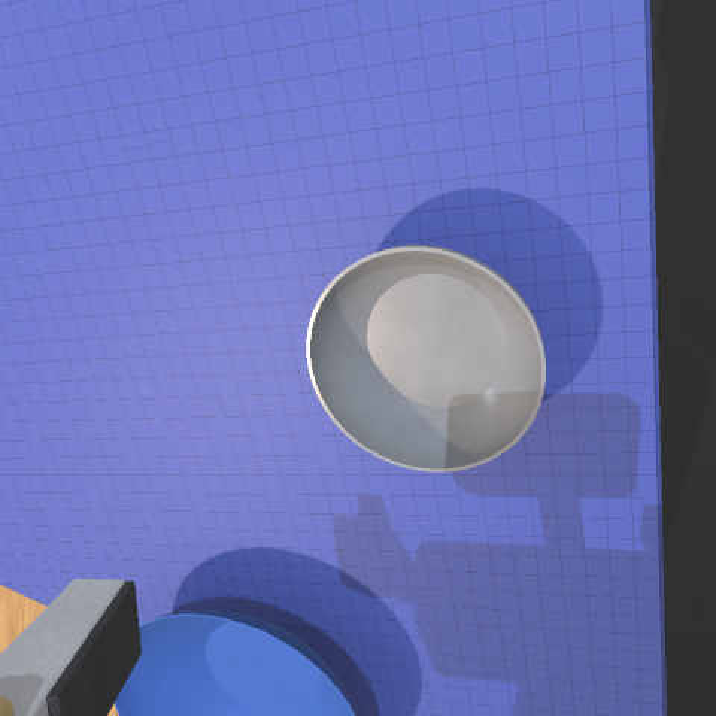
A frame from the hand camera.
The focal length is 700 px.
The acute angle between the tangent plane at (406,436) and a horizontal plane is 55 deg.
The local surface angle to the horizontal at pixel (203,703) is 39 deg.
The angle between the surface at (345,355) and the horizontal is 47 deg.
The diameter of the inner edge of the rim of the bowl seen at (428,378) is 9 cm.
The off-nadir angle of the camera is 30 deg.
